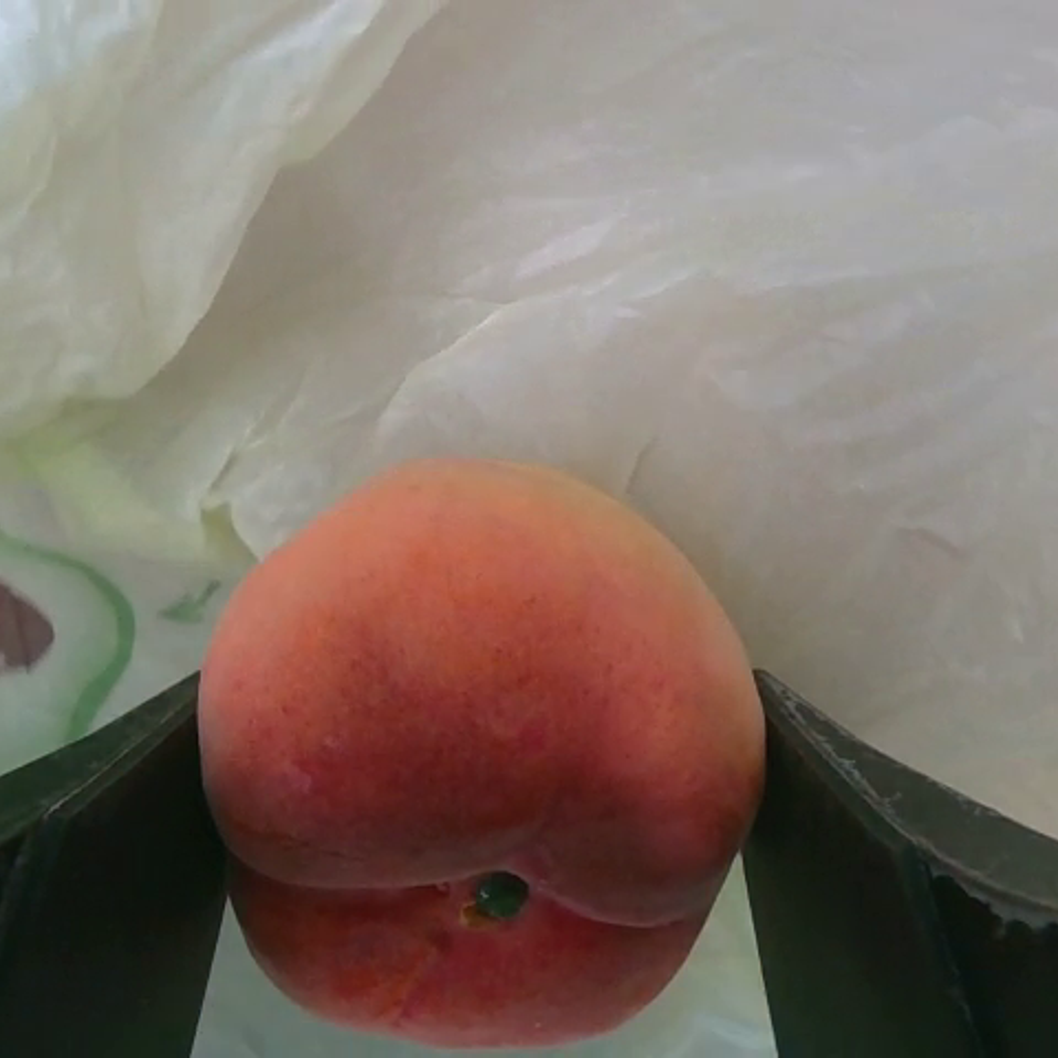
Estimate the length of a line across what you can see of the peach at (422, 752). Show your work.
Physical size ≈ 6.7 cm
Edge pixels: (203, 752), (761, 752)
Apparent size = 761 - 203 = 558 px
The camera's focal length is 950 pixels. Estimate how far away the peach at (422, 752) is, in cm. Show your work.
Depth = focal length * physical size / apparent size = 950 * 6.7 / 558 = 11.4 cm
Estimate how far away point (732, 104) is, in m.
0.157
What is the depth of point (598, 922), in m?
0.121
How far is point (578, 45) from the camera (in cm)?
15.8
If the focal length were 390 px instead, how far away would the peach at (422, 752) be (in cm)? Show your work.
Depth = focal length * physical size / apparent size = 390 * 6.7 / 558 = 4.7 cm
